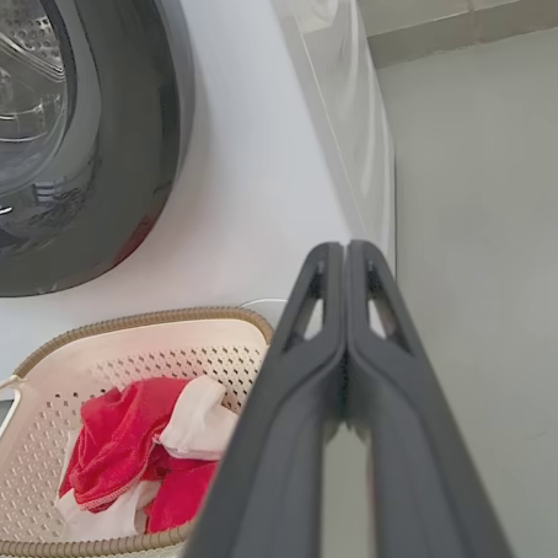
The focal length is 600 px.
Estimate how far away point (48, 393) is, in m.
0.663
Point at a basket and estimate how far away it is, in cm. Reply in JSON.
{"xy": [213, 338], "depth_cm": 64.4}
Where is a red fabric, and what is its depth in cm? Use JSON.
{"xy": [125, 416], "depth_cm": 55.6}
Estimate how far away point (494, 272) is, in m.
0.768
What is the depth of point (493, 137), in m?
1.018
